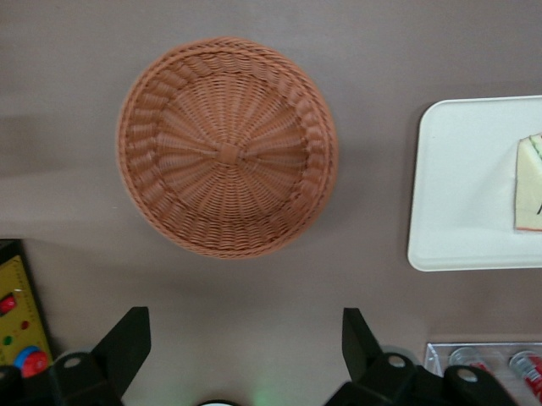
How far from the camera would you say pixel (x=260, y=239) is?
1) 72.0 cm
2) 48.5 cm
2

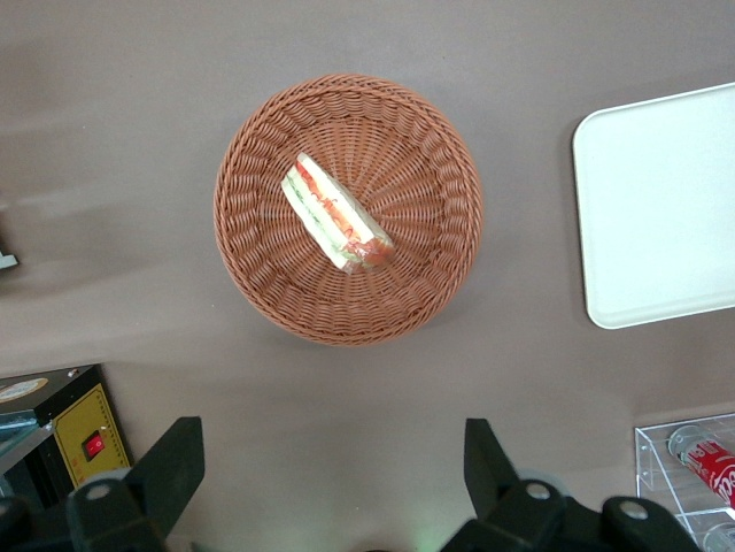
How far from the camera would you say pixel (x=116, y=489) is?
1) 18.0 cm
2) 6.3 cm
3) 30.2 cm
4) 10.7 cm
4

